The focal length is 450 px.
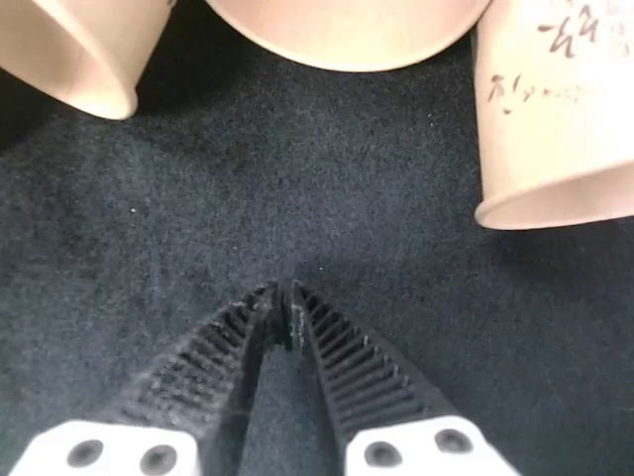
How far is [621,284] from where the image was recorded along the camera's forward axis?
13.7 centimetres

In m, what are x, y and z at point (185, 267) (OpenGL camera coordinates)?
(-0.037, -0.010, -0.134)

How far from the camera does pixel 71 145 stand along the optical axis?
135mm

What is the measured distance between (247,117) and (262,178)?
1.9 centimetres

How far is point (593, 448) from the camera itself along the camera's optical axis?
0.133 m

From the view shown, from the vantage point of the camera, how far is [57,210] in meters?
0.134

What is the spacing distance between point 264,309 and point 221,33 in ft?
0.282

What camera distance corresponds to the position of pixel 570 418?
5.25 inches

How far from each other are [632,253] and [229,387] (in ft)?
0.415

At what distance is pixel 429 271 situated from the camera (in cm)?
13.5

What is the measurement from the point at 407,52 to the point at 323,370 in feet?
0.296

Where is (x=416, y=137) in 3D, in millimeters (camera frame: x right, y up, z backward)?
(32, 29, -138)

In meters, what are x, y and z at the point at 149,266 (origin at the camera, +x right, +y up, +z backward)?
(-0.048, -0.010, -0.134)

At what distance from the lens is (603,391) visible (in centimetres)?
13.4

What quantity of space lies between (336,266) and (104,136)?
80 mm

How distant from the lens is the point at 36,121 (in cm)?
13.6

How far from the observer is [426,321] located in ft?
0.441
